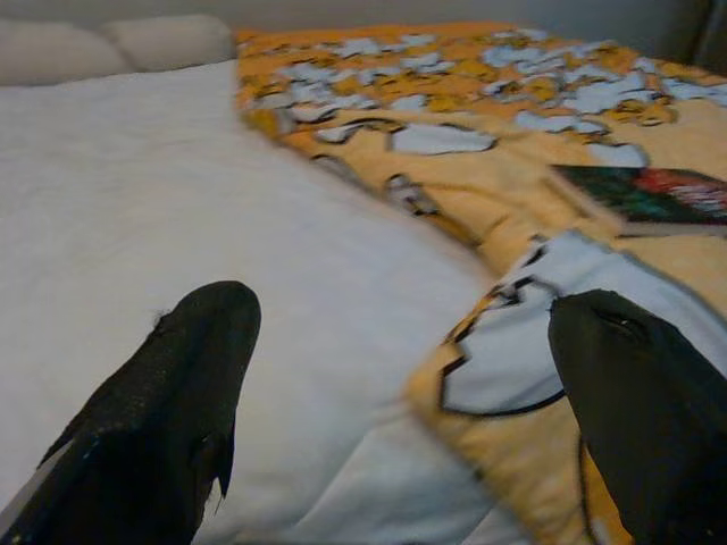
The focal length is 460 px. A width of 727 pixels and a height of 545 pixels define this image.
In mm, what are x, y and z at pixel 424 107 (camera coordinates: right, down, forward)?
(92, -289, 771)

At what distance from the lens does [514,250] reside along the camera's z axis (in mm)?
390

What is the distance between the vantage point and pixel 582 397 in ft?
0.30

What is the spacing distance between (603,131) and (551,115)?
0.308 feet

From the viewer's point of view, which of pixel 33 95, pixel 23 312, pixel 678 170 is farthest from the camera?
pixel 33 95

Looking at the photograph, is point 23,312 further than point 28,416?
Yes

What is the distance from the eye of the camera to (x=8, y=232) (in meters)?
0.51

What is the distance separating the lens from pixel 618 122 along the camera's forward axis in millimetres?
686

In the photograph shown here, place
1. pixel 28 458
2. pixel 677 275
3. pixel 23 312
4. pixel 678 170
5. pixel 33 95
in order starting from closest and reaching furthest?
pixel 28 458 < pixel 677 275 < pixel 23 312 < pixel 678 170 < pixel 33 95

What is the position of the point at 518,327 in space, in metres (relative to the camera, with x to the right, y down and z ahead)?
(0.105, 0.033, 0.326)

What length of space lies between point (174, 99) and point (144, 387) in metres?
0.96

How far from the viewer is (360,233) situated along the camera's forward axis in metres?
0.48

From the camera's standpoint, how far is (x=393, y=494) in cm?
31.6

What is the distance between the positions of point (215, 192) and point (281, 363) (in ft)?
0.99

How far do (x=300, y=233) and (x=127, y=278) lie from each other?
6.66 inches

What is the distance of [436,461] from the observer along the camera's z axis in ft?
1.06

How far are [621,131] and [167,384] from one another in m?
0.73

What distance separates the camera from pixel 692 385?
6.5cm

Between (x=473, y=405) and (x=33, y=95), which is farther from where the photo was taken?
(x=33, y=95)

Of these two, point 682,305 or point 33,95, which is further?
point 33,95

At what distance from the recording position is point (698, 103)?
73.2 centimetres

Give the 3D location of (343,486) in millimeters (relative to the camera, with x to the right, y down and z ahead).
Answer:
(-17, 138, 311)

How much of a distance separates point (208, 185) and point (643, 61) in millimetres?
857
